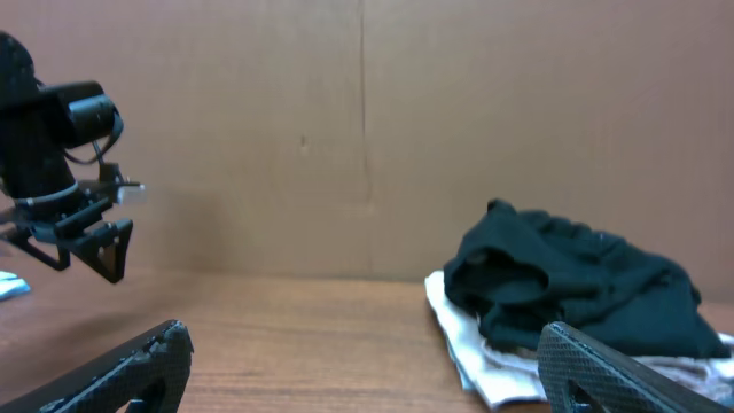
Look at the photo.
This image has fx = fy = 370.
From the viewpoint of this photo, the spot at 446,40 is 53 cm away.
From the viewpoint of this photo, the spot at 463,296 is 44 cm away.
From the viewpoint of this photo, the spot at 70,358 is 47 cm away.
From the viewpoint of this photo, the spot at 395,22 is 53 cm away.
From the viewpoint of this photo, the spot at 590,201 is 57 cm away.
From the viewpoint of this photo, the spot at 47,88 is 38 cm away.
